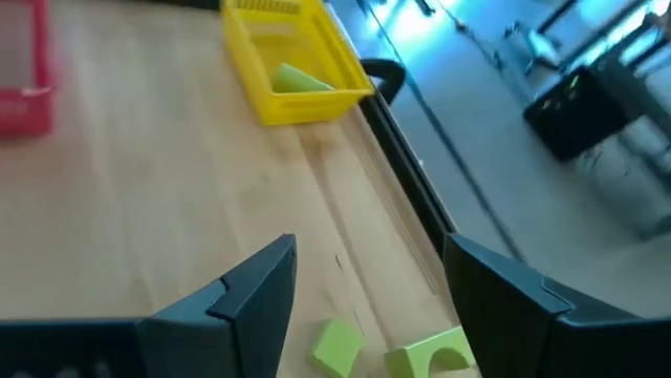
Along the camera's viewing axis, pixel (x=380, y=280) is 29.2 cm out.
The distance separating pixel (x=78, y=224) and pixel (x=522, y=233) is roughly 204.4 cm.
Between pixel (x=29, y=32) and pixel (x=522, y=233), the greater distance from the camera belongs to pixel (x=522, y=233).
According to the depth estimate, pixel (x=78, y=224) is 21.9 cm from the camera.
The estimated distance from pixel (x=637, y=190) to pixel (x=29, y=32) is 356.0 cm.
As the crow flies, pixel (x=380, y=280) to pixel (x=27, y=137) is 28.1 cm.
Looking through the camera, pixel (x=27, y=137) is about 23.2 cm away.
